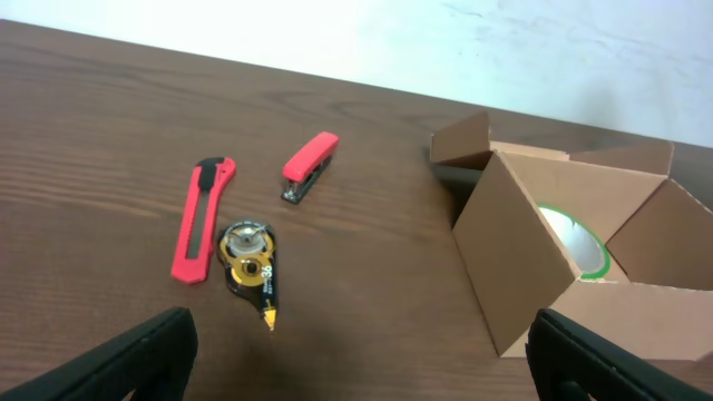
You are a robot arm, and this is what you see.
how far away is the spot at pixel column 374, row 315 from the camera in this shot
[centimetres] The spot at pixel column 374, row 315 sits about 27.6 cm away.
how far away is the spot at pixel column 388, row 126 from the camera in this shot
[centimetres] The spot at pixel column 388, row 126 sits about 51.2 cm away.
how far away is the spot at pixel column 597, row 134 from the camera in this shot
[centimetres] The spot at pixel column 597, row 134 sits about 67.0 cm away.
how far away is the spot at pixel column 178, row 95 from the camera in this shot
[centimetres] The spot at pixel column 178, row 95 sits about 45.3 cm away.
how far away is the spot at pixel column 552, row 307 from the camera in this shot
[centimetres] The spot at pixel column 552, row 307 sits about 22.6 cm away.
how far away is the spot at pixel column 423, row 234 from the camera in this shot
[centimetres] The spot at pixel column 423, row 234 sits about 35.8 cm away.
